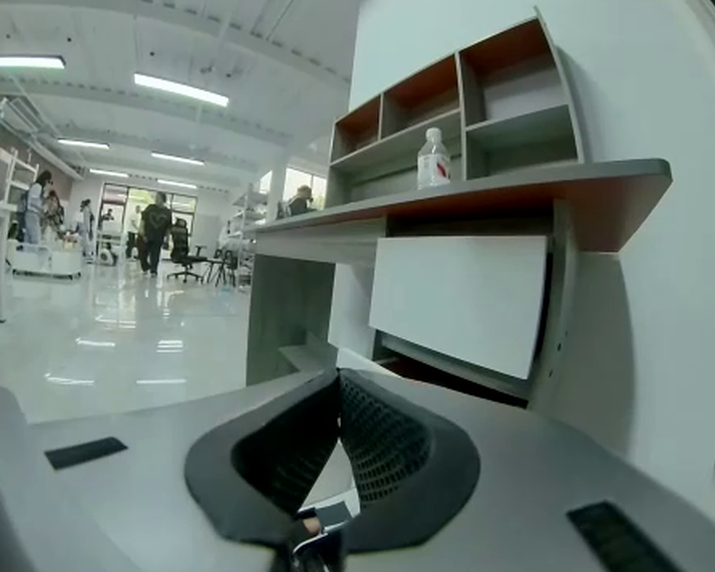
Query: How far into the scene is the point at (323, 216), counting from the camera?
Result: Depth: 378 mm.
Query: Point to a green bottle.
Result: The camera can't see the green bottle from here.
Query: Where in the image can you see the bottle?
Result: (431, 158)
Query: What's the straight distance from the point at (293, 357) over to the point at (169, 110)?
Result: Close to 4296 mm.
